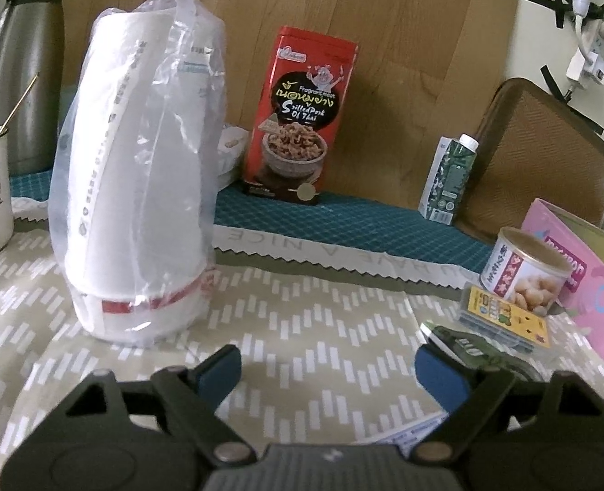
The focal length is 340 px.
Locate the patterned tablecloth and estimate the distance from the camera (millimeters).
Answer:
(315,322), 200 millimeters

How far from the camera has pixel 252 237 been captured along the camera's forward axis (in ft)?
0.908

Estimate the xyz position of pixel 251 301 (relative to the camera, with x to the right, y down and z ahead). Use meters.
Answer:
(-0.031, 0.034, 0.207)

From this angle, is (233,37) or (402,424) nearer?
(402,424)

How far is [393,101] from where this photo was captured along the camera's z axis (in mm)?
440

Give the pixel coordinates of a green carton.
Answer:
(450, 178)

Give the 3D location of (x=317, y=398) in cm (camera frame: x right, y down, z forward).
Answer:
(0.7, 7.3, 15.1)

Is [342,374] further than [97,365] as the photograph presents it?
Yes

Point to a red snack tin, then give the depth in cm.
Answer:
(302,114), 33.8 cm

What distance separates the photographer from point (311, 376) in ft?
0.535

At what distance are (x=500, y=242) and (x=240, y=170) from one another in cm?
29.4

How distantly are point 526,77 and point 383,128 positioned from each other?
0.898 feet

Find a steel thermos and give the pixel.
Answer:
[18, 71]

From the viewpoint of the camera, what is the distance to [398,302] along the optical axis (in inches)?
9.36

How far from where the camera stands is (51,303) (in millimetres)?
156

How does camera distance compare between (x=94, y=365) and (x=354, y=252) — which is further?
(x=354, y=252)

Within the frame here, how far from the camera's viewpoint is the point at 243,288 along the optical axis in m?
0.216

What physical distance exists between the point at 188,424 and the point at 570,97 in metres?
0.693

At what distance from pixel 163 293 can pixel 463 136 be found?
436mm

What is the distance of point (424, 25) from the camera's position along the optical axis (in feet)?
1.246

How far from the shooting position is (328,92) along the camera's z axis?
1.083 feet
